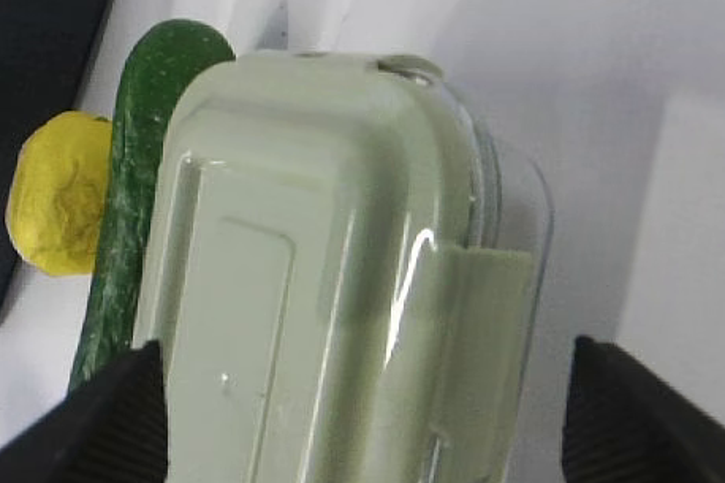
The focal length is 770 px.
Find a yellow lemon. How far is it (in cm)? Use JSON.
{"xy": [60, 176], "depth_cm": 30.4}
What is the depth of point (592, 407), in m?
0.107
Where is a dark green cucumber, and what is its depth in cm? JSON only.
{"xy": [178, 49], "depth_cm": 24.8}
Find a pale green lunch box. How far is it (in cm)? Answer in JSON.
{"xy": [342, 266], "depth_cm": 14.3}
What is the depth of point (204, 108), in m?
0.186
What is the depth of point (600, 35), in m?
0.174
